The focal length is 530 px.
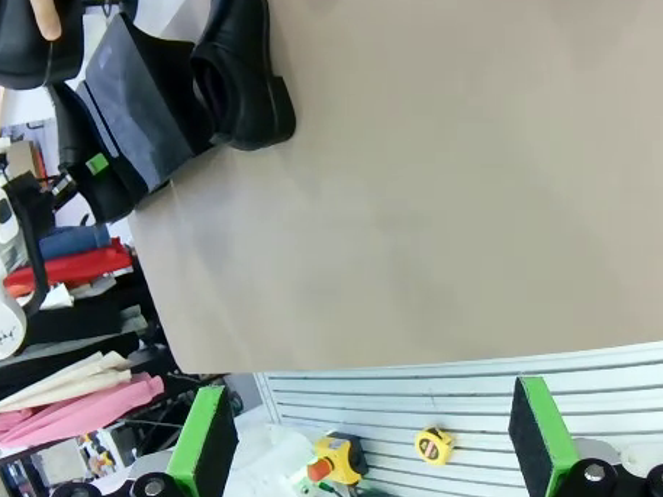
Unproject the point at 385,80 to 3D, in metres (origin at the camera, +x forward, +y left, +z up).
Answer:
(0.503, -0.052, 0.168)

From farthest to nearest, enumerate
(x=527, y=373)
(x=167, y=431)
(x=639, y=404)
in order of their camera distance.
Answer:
(x=167, y=431) > (x=527, y=373) > (x=639, y=404)

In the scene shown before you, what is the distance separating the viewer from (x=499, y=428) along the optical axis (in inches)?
26.66

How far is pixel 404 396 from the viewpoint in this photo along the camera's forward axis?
81.1 cm

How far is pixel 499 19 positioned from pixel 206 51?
32.8 centimetres

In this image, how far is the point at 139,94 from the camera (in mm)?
722

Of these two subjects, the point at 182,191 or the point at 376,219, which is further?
the point at 182,191

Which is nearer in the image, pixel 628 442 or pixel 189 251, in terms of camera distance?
pixel 628 442

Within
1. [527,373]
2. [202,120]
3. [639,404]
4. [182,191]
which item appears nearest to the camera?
[639,404]

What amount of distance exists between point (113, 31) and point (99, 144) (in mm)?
176

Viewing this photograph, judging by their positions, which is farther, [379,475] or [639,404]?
[379,475]

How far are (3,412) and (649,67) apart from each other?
6.783 ft

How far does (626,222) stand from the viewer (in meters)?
0.360

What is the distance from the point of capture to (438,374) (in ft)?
2.431

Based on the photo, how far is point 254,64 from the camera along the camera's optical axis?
574 mm

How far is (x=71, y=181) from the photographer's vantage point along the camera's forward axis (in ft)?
2.279

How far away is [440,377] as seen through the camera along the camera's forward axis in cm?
73.9

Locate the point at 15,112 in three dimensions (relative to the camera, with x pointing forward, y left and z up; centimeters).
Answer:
(359.4, 255.6, 107.8)

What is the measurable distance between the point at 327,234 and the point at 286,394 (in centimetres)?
56.5

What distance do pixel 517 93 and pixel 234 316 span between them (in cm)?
60.7

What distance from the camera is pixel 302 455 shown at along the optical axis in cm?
101.0

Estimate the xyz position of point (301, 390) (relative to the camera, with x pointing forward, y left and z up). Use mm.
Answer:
(1032, 63, -286)

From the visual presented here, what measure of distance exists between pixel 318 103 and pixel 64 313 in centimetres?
154.4
